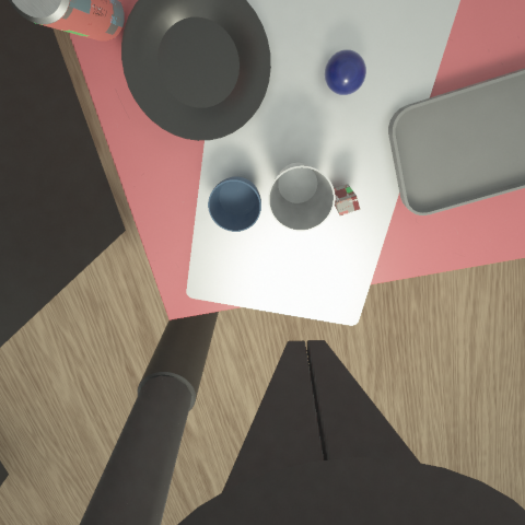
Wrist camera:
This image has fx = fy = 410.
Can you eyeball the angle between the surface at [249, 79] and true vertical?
approx. 68 degrees

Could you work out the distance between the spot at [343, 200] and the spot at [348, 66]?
approx. 14 cm

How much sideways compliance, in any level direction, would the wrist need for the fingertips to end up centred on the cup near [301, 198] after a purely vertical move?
approx. 3 cm

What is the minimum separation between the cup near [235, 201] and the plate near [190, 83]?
approx. 5 cm

